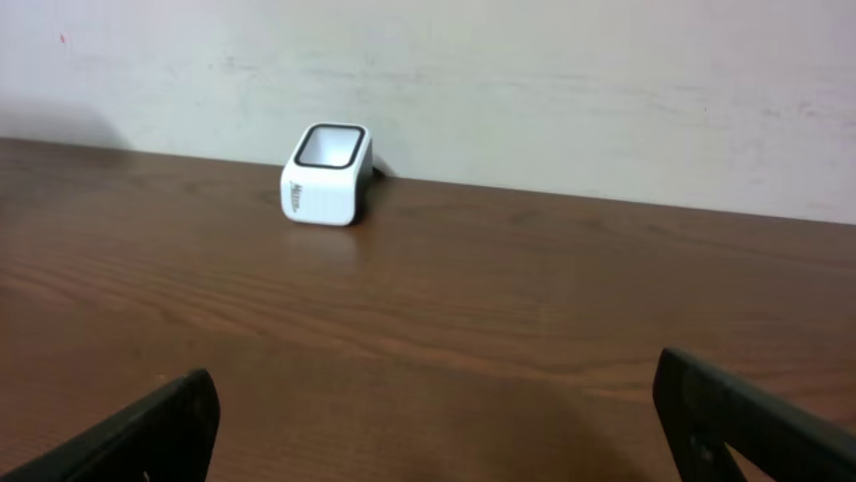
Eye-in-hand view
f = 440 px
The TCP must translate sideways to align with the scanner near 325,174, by 4 in left.
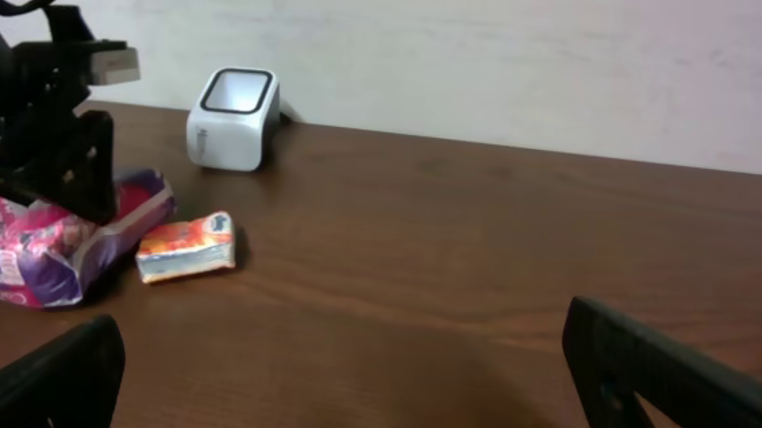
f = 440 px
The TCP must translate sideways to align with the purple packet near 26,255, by 8 in left.
